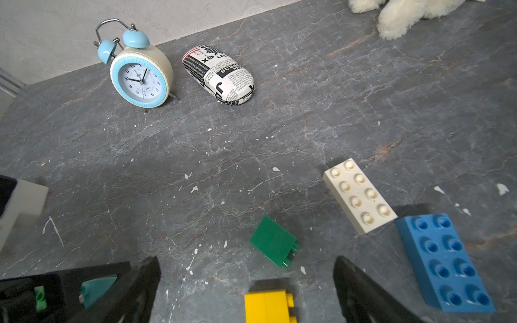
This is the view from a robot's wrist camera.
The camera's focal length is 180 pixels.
For a robot that picked up the white brick at (359, 196), which way would it carry it to reach the green brick at (273, 245), left or right in the frame?
A) left
B) right
A
Select the object farther from the gripper's fingertips: the blue brick at (444, 262) or the yellow brick at (269, 306).
A) the blue brick
B) the yellow brick
A
Compared to the alarm clock, is the white brick at (359, 196) more to the left or to the right in this photo?
A) right
B) left
A
Where the blue brick at (444, 262) currently is, that's where the newsprint-patterned case at (219, 73) should go; what's the move in the camera's left/right, up/down and forward/back directions?
A) left 0.195 m / down 0.195 m / back 0.129 m
B) right 0.195 m / up 0.195 m / back 0.129 m
C) right 0.195 m / down 0.195 m / back 0.129 m
D) left 0.195 m / up 0.195 m / back 0.129 m
C
Moving the alarm clock so it sits at the green brick at (273, 245): farther from the camera, or closer to the camera?
A) farther
B) closer
B
Seen from the camera, does the white brick at (359, 196) have to move closer or farther to get over to the alarm clock?
A) farther
B) closer
A
